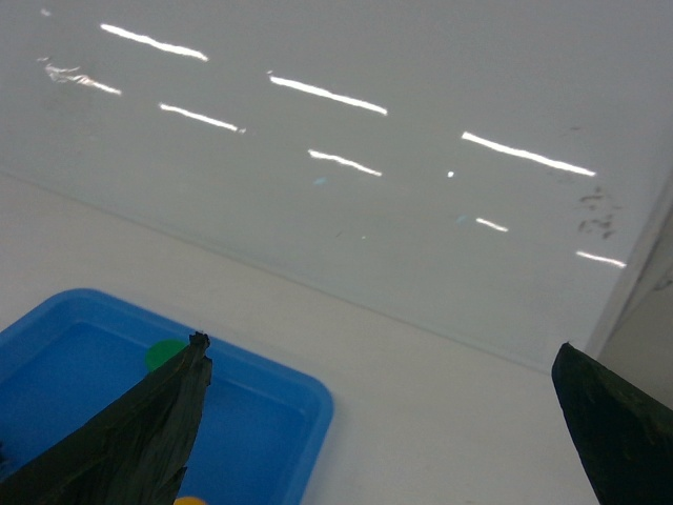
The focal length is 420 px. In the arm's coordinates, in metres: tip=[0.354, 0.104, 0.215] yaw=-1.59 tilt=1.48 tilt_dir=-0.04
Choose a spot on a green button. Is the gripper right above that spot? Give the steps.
Green button: pixel (164, 349)
Spot straight below the gripper: below the picture
Offset right in the picture ≈ -0.133 m
Offset up in the picture ≈ 0.184 m
Picture right, in the arm's axes = (cos(yaw), sin(yaw)) = (cos(-1.59), sin(-1.59)) = (-0.019, -1.000)
Picture up, in the arm's axes = (-sin(yaw), cos(yaw)) = (1.000, -0.019)
Move = offset right · picture right + offset up · picture up = -0.133 · (-0.019, -1.000) + 0.184 · (1.000, -0.019) = (0.187, 0.130) m
Target = tip + move = (0.354, 0.104) + (0.187, 0.130) = (0.541, 0.234) m
Length of the move = √(0.187² + 0.130²) = 0.228 m
Lined up (within 0.02 m)? 0.228 ≥ 0.02, so no
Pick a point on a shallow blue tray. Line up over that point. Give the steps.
Shallow blue tray: pixel (74, 352)
Spot straight below the gripper: below the picture
Offset right in the picture ≈ -0.245 m
Offset up in the picture ≈ 0.223 m
Picture right, in the arm's axes = (cos(yaw), sin(yaw)) = (cos(-1.59), sin(-1.59)) = (-0.019, -1.000)
Picture up, in the arm's axes = (-sin(yaw), cos(yaw)) = (1.000, -0.019)
Move = offset right · picture right + offset up · picture up = -0.245 · (-0.019, -1.000) + 0.223 · (1.000, -0.019) = (0.228, 0.241) m
Target = tip + move = (0.354, 0.104) + (0.228, 0.241) = (0.582, 0.345) m
Length of the move = √(0.228² + 0.241²) = 0.332 m
Lined up before moving (within 0.02 m)? 0.332 ≥ 0.02, so no
